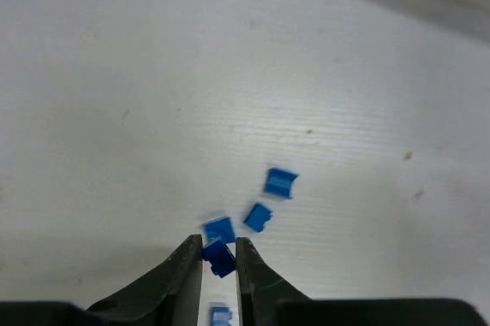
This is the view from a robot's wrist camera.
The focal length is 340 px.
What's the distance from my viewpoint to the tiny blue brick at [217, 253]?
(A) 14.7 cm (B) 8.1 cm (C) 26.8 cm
A

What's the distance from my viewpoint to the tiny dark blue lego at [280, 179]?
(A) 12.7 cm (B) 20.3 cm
B

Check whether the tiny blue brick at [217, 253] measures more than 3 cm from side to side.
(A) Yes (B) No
B

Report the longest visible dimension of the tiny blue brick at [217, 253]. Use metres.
0.017 m.

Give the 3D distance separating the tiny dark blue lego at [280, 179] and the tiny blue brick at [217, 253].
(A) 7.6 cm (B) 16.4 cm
A

